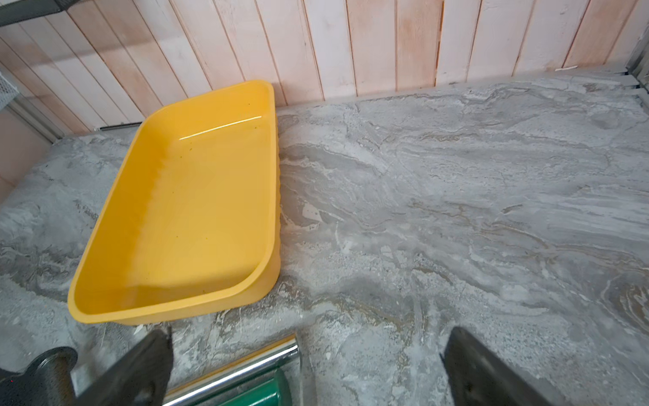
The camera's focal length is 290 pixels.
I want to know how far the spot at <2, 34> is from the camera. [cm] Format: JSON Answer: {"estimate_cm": 51.2}
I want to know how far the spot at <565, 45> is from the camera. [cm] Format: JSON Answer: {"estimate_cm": 43.0}
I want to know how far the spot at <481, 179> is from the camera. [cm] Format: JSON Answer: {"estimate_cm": 38.1}
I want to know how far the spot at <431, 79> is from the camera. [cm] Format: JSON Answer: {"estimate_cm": 49.3}
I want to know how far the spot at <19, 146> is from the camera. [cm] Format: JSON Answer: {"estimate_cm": 61.9}
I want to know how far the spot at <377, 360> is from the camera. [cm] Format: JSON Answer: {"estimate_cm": 29.6}
